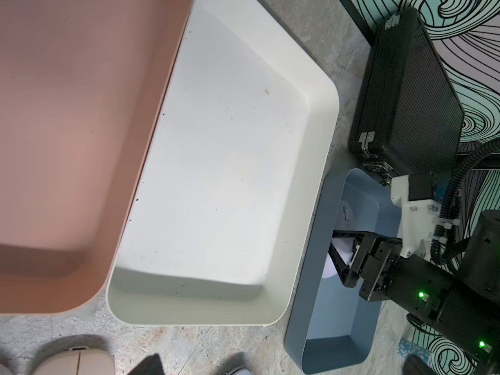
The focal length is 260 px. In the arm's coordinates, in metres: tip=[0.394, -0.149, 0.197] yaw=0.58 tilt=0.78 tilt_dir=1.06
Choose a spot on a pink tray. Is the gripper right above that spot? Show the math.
Pink tray: pixel (41, 59)
Going straight down, the gripper lands at: (144, 254)
Offset right in the picture ≈ -0.054 m
Offset up in the picture ≈ 0.135 m
Picture right, in the arm's axes = (cos(yaw), sin(yaw)) = (cos(0.58), sin(0.58)) = (0.836, 0.548)
Picture up, in the arm's axes = (-sin(yaw), cos(yaw)) = (-0.548, 0.836)
Move = offset right · picture right + offset up · picture up = -0.054 · (0.836, 0.548) + 0.135 · (-0.548, 0.836) = (-0.119, 0.083) m
Goal = tip + move = (0.394, -0.149) + (-0.119, 0.083) = (0.275, -0.066) m
Length of the move = √((-0.119)² + 0.083²) = 0.145 m
Lined up (within 0.02 m)? 0.145 ≥ 0.02, so no
